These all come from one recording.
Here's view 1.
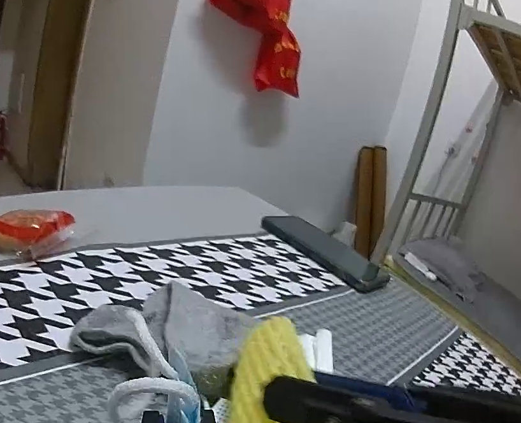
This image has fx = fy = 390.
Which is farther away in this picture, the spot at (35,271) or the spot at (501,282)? The spot at (501,282)
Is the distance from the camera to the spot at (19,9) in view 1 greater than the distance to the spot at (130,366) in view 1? Yep
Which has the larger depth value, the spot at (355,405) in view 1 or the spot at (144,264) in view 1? The spot at (144,264) in view 1
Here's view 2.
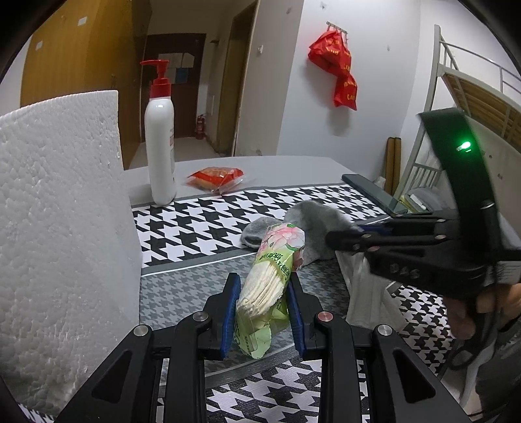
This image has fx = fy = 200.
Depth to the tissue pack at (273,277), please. 9.8cm
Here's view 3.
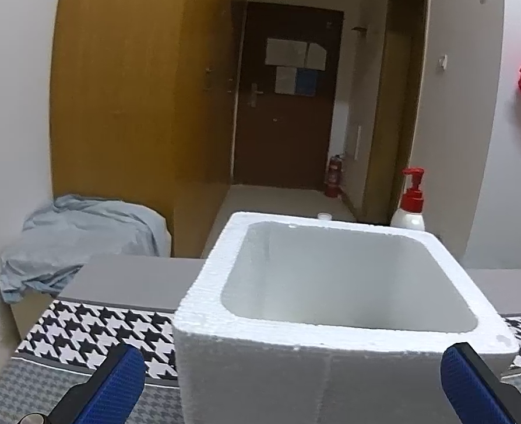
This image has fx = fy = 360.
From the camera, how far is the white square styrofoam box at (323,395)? 15.4cm
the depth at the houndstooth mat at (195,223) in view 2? 23.6cm
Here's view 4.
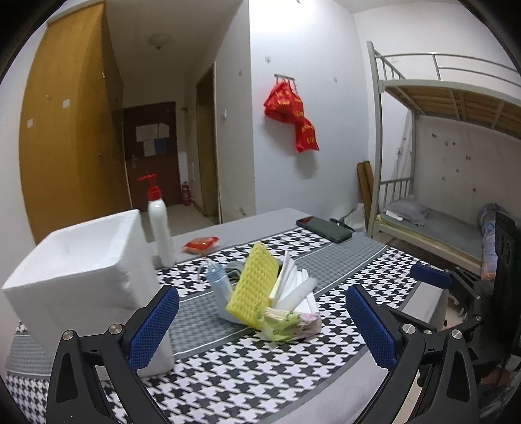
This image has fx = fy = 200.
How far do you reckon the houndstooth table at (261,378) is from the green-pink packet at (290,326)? 7.6cm
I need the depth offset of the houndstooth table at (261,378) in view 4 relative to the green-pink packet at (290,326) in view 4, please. -4.5cm
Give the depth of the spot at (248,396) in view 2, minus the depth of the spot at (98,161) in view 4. -122.1cm
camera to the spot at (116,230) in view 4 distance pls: 23.8cm
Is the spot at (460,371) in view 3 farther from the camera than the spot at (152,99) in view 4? Nope
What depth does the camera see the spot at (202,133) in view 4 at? 252.0cm
